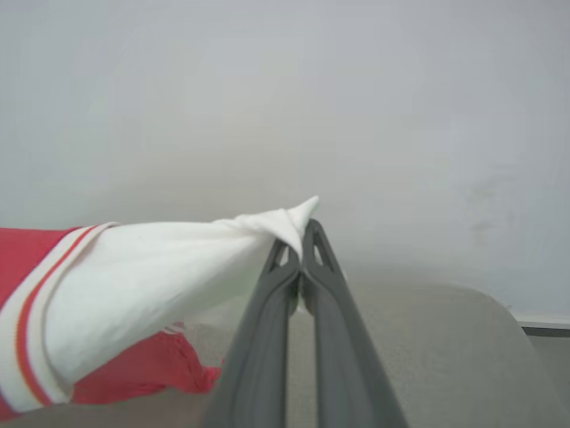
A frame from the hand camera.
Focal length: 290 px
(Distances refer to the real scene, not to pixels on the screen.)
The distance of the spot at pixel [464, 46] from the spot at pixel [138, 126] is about 25 inches.
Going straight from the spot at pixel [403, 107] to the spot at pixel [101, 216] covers 31 inches.
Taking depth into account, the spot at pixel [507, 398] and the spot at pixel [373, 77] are 20 inches apart.
